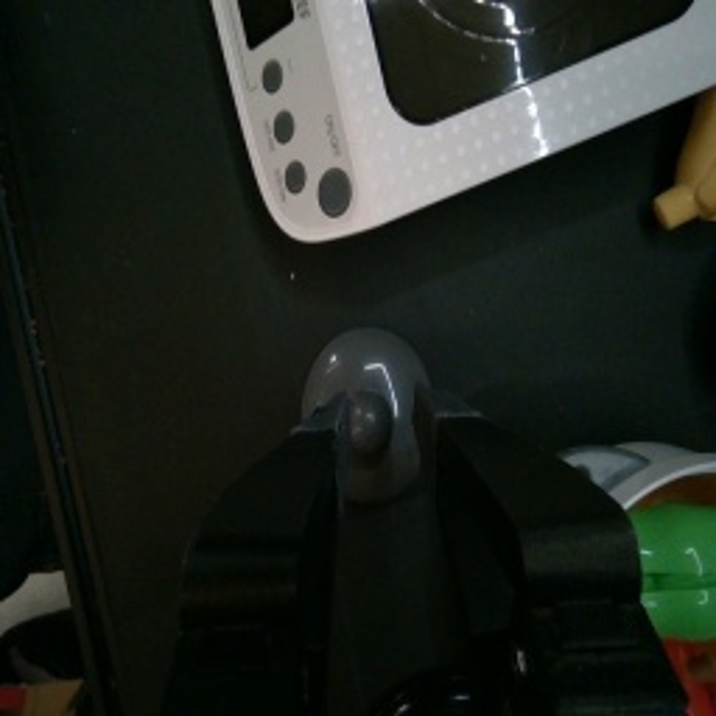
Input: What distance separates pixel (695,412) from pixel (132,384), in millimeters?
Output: 254mm
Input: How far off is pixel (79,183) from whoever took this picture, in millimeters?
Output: 208mm
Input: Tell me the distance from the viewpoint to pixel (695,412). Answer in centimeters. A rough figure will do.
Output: 19cm
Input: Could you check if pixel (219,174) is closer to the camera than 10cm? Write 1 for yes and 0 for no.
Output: 0
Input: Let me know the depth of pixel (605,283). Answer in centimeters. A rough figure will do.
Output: 19cm
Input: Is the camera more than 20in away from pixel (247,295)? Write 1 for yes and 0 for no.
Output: 0
